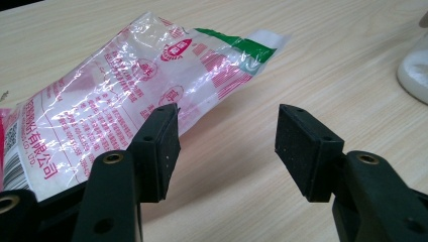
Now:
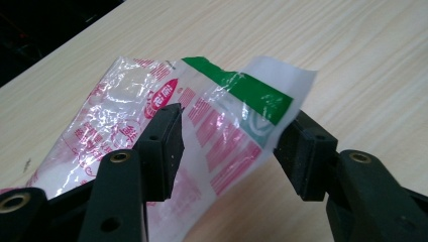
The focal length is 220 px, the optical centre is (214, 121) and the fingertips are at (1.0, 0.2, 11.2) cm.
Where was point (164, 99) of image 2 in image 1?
[179, 49]
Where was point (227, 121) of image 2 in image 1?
[230, 62]
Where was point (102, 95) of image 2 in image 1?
[130, 35]
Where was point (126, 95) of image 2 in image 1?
[149, 41]
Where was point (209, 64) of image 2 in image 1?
[217, 32]
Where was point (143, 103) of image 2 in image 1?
[160, 51]
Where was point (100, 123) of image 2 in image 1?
[124, 55]
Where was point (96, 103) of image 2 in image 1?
[124, 40]
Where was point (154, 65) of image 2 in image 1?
[173, 26]
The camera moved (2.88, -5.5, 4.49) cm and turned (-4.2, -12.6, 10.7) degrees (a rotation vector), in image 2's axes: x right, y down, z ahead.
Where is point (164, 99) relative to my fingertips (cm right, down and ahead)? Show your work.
Same point in image 1: (179, 49)
Lens distortion: small
With the camera's turn undone = (179, 49) rotated by (4.2, 12.6, -10.7) degrees = (213, 36)
Shift in y = 36 - 99 = -63 px
Pixels from centre = 36 - 121 = -85 px
Depth = (focal length × move down - pixels from centre × move ahead) / shift = (220 × (-5.5) - (-85) × 4.49) / (-63) = (-1210 - (-381.65)) / (-63) = -828.35 / (-63) = 13.1 cm
Right of the camera = (x - centre x) × depth / focal length = (164 - 214) × 13.1 / 220 = -3.0 cm
Down from the camera = (y - centre y) × depth / focal length = (99 - 121) × 13.1 / 220 = -1.3 cm
Offset = (right, down, depth) - fingertips = (-3.0, -1.3, 13.1) - (1.0, 0.2, 11.2) = (-4.0, -1.5, 1.9) cm
Would the fingertips close on that exact spot? no
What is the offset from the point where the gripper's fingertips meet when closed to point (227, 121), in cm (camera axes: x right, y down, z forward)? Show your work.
Same point in image 1: (230, 62)
Lens distortion: small
With the camera's turn undone = (230, 62) rotated by (4.2, 12.6, -10.7) degrees = (267, 35)
Shift in y = 35 - 121 = -86 px
Pixels from centre = 35 - 121 = -86 px
Depth = (focal length × move down - pixels from centre × move ahead) / shift = (220 × (-5.5) - (-86) × 4.49) / (-86) = (-1210 - (-386.14)) / (-86) = -823.86 / (-86) = 9.6 cm
Right of the camera = (x - centre x) × depth / focal length = (227 - 214) × 9.6 / 220 = 0.6 cm
Down from the camera = (y - centre y) × depth / focal length = (121 - 121) × 9.6 / 220 = 0.0 cm
Offset = (right, down, depth) - fingertips = (0.6, 0.0, 9.6) - (1.0, 0.2, 11.2) = (-0.4, -0.2, -1.6) cm
Would the fingertips close on that exact spot? yes
